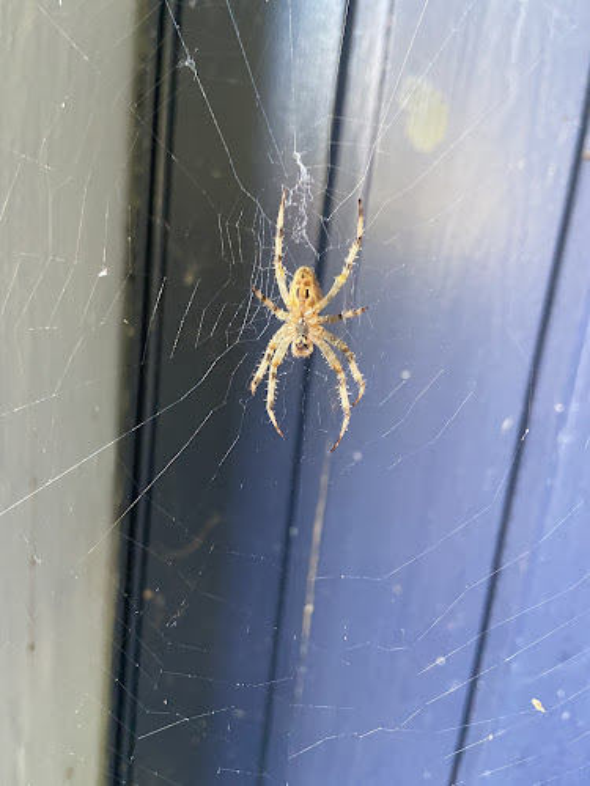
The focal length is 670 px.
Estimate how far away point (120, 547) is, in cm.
10.1
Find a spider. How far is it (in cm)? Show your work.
Pixel: (307, 326)
Endpoints: (282, 197), (332, 448)
Size in pixels = √((332 − 282)² + (448 − 197)²) = 256 px
Physical size ≈ 4.0 cm
Distance = focal length × physical size / size in pixels = 670 × 4.0 / 256 = 10.5 cm
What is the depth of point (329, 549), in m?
0.100
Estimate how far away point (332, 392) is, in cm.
9.9
